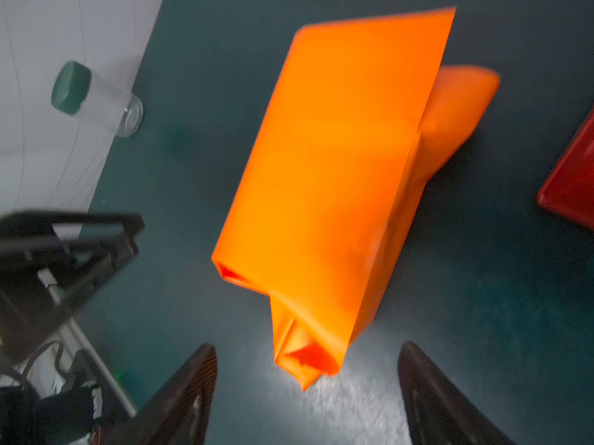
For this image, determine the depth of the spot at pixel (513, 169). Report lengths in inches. Roughly 7.2in.
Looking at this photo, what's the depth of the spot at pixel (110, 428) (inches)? Roughly 14.1in.
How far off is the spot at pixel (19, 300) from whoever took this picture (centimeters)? Roughly 14.2cm.
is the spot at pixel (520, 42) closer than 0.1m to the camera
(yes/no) No.
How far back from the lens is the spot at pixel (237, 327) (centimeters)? Roughly 28.9cm.
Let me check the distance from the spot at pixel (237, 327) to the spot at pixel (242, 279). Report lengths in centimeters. Roughly 11.4cm.
